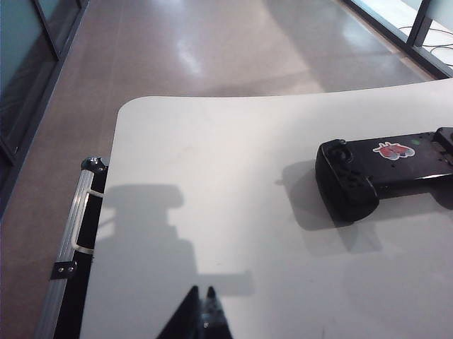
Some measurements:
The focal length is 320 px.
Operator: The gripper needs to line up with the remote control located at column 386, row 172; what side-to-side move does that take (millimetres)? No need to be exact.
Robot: Probably 188 millimeters right.
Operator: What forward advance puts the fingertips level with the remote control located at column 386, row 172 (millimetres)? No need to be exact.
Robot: About 269 millimeters, forward only.
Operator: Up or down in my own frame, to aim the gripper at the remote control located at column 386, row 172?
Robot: It's down in the gripper's frame.
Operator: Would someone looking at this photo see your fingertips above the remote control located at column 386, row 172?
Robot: No.
